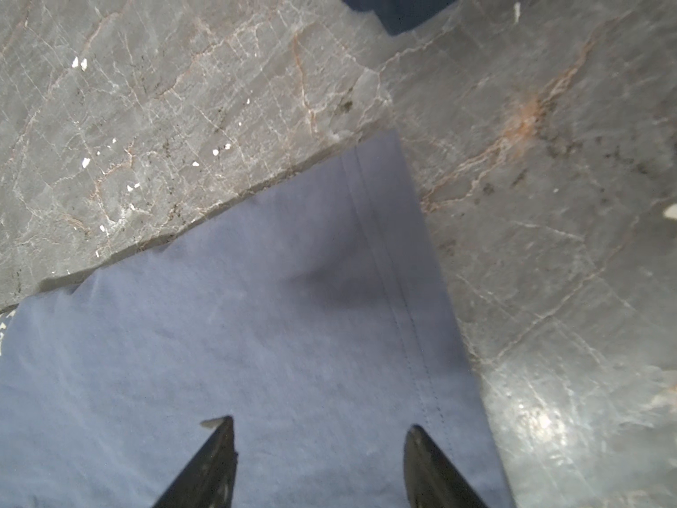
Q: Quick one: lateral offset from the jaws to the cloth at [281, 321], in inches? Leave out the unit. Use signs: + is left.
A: 0.7
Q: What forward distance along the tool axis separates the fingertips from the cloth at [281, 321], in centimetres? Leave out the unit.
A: 5.9
